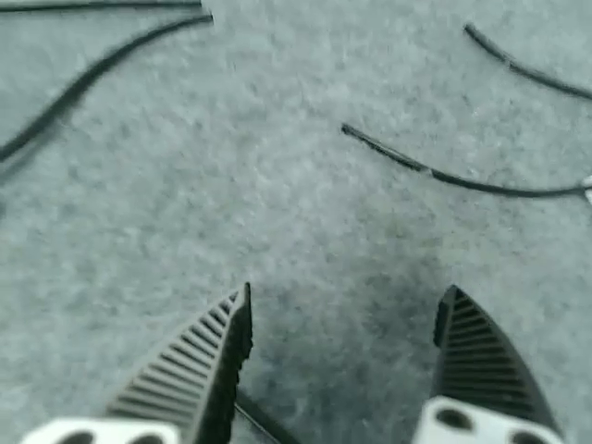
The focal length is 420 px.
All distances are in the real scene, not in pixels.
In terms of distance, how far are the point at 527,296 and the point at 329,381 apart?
9.9cm

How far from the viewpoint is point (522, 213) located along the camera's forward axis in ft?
0.669

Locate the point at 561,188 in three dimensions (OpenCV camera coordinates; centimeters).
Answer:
(13.7, -1.8, 21.5)

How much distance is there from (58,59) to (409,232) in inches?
7.16

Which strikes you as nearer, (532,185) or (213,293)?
(213,293)

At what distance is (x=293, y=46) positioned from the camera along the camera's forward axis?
0.225 m

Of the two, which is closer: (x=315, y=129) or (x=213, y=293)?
(x=213, y=293)

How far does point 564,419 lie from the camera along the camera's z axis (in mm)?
168

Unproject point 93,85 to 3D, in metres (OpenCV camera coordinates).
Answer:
(-0.092, -0.063, 0.193)

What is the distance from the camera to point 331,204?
0.189m

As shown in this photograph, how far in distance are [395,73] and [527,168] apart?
0.284 feet

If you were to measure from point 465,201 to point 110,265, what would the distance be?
0.528ft

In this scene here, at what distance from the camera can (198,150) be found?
0.189 meters

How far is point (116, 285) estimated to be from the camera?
160mm

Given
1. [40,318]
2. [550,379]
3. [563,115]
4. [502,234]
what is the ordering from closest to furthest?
[40,318]
[550,379]
[502,234]
[563,115]

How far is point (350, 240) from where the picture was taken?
0.604 ft

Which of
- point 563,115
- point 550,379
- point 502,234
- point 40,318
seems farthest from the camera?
point 563,115

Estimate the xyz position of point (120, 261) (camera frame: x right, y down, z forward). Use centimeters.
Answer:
(-6.8, 1.5, 16.4)

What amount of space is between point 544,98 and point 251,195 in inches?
7.32

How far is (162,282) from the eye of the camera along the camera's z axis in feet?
0.536

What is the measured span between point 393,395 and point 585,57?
9.91 inches

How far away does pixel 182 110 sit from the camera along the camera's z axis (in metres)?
0.196

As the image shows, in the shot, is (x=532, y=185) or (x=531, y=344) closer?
(x=531, y=344)
